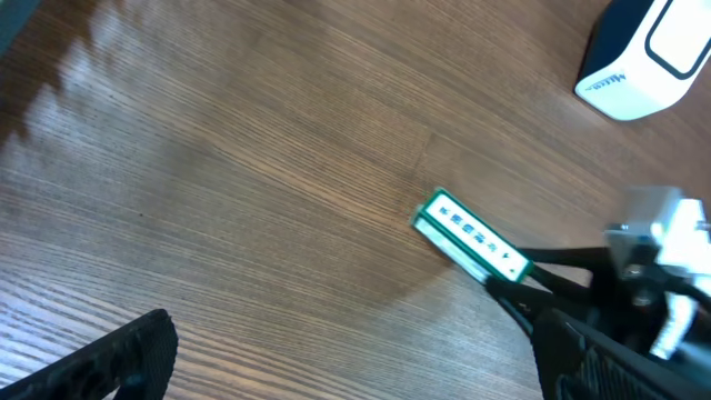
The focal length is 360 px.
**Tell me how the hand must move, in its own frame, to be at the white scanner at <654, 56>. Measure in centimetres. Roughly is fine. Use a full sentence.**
From the current fingertip position, the white scanner at <654, 56> is reached by moving 28 cm right, 5 cm up and 29 cm forward.

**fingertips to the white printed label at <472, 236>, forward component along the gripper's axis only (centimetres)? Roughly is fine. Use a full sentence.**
The approach-axis offset between the TCP and the white printed label at <472, 236> is 17 cm.

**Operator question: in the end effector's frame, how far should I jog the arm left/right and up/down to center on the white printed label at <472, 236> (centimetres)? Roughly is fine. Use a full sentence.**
The sideways and vertical offset from the gripper's axis to the white printed label at <472, 236> is 9 cm right and 8 cm down.

